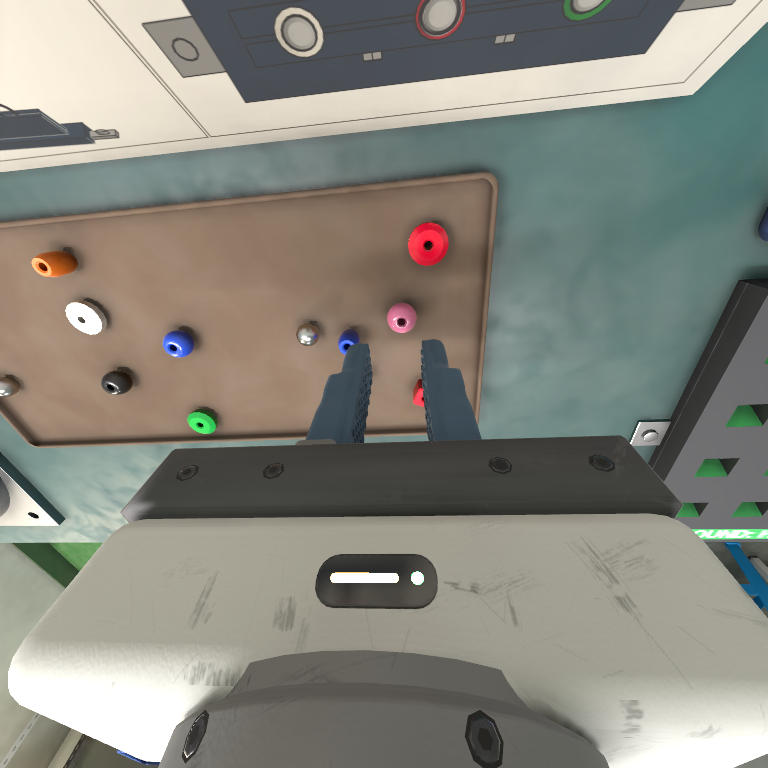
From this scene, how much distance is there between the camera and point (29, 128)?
0.137 m

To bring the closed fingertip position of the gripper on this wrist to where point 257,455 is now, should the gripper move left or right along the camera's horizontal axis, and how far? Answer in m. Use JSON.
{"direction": "left", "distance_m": 0.037}

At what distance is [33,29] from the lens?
0.099 meters

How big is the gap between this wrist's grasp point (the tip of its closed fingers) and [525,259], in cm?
9.3

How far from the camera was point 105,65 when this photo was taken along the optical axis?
0.111m

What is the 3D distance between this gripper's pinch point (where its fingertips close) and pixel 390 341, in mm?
44

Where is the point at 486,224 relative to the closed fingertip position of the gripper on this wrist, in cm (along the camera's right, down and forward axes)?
(4.6, -6.9, 0.2)

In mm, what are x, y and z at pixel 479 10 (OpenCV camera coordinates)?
(30, -116, 100)

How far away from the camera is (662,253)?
6.84 inches

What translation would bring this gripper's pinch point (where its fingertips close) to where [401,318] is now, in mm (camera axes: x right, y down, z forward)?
(4, -27, 31)

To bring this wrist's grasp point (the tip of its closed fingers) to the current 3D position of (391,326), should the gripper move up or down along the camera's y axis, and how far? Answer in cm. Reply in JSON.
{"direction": "up", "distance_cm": 2.1}

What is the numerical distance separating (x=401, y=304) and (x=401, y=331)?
0.015m

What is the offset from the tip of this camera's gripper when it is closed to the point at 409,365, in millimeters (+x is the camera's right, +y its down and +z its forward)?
(11, 0, 50)

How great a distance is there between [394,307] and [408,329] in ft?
0.049

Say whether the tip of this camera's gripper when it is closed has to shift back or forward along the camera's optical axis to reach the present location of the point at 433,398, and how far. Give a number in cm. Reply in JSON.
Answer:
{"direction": "back", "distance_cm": 4.9}

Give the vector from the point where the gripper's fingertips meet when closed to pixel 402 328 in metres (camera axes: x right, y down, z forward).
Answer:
(0.004, -0.019, 0.022)

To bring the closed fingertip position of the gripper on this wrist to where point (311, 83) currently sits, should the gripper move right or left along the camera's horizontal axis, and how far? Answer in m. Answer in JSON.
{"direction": "left", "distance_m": 0.034}

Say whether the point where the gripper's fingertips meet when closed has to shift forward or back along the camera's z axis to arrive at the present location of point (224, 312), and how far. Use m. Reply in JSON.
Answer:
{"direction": "forward", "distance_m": 0.037}

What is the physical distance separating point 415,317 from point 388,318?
0.051 feet

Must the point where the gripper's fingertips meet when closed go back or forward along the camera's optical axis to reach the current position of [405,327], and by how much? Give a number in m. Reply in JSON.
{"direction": "forward", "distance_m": 0.021}
